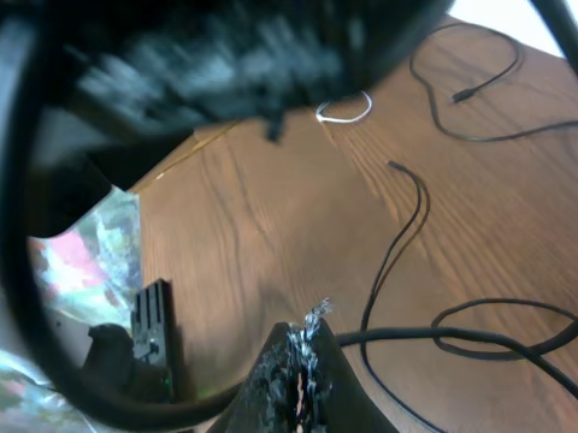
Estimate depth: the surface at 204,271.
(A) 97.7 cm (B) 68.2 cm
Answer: B
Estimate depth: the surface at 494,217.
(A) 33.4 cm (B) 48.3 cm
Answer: B
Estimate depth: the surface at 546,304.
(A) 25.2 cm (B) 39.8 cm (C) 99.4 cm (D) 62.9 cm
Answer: B
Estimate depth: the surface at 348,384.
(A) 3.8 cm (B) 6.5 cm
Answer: B
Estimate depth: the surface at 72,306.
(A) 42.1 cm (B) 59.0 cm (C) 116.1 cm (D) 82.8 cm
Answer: C
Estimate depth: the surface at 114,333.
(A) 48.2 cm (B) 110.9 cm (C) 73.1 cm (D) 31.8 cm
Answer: A
